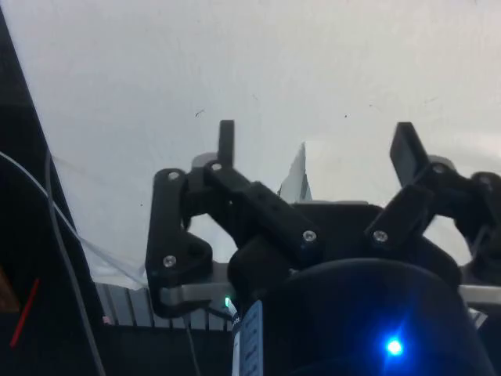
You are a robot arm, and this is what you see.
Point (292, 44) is 0.0 cm above the table.
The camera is 53.2 cm above the table.
